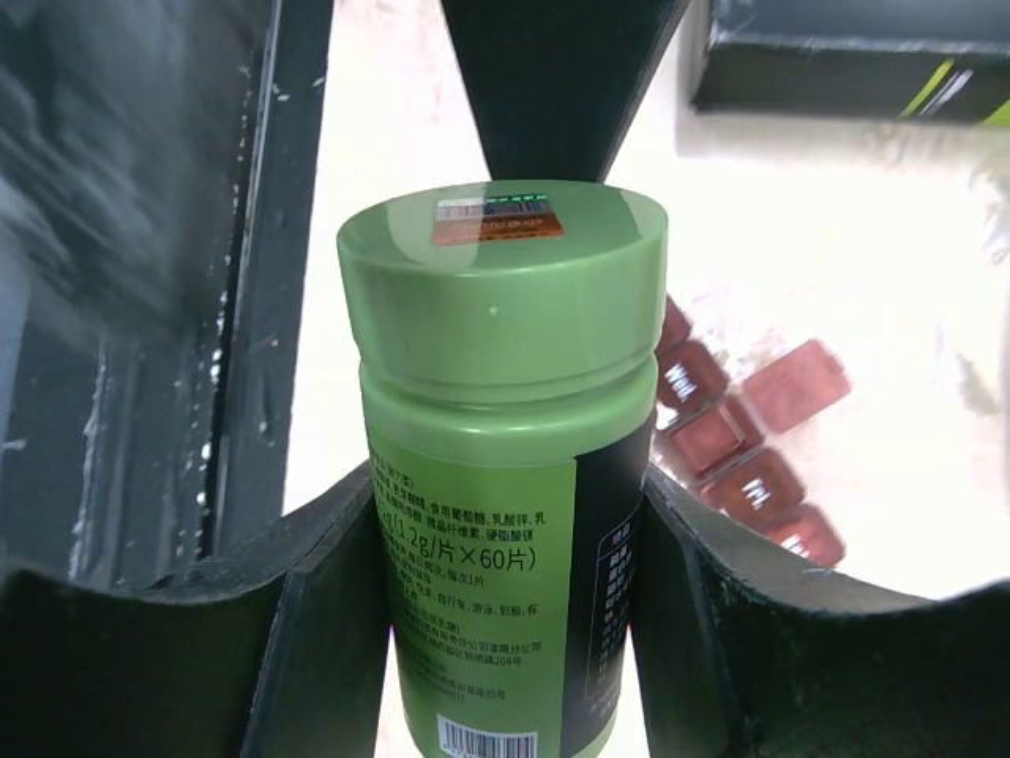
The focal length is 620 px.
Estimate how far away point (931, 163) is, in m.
0.302
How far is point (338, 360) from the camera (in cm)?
31.5
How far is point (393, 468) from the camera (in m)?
0.094
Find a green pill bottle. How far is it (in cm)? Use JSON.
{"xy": [507, 300], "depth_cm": 7.5}
